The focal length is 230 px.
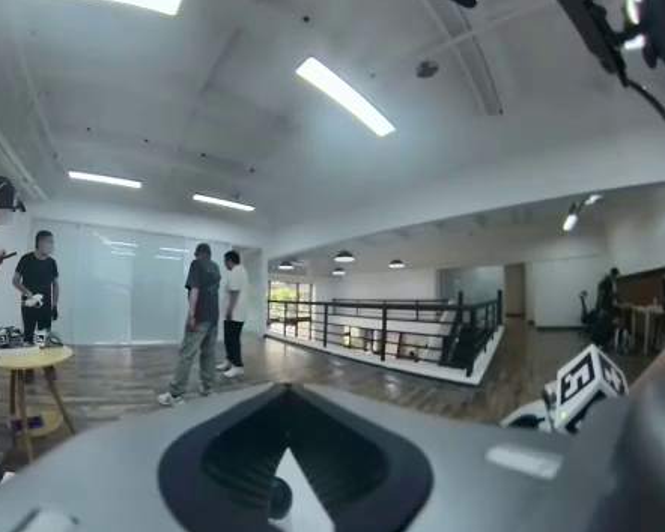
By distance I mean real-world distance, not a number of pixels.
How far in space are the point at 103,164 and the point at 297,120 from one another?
3.298 m

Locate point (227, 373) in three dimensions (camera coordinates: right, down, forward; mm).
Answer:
(-1220, 1312, 2377)

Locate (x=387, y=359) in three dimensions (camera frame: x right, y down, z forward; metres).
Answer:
(0.891, 1.447, 3.446)

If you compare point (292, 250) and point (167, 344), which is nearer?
point (167, 344)

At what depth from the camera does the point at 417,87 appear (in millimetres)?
2195

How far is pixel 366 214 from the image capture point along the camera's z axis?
357.6 centimetres

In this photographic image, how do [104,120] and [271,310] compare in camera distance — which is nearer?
[104,120]

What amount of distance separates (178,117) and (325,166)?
2.445 m

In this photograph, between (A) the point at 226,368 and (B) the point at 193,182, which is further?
(B) the point at 193,182

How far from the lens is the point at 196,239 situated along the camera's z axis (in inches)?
153.20

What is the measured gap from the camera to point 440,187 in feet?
9.462

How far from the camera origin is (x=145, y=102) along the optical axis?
1.870 metres

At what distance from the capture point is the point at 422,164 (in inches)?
119.96

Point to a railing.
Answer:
(402, 328)

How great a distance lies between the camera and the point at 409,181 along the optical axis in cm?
315.0

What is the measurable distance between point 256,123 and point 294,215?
7.032 feet

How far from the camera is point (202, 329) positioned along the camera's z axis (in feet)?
5.751

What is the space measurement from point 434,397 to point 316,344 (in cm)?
252.6
